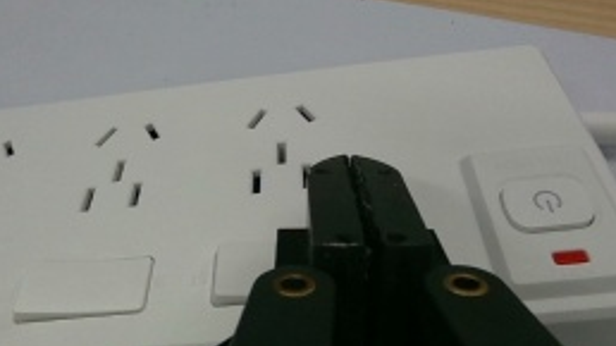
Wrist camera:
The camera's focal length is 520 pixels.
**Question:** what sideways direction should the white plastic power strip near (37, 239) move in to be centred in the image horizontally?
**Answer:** right

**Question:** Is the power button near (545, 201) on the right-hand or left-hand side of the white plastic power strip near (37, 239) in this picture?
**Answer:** right

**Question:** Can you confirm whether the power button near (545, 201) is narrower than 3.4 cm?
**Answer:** Yes

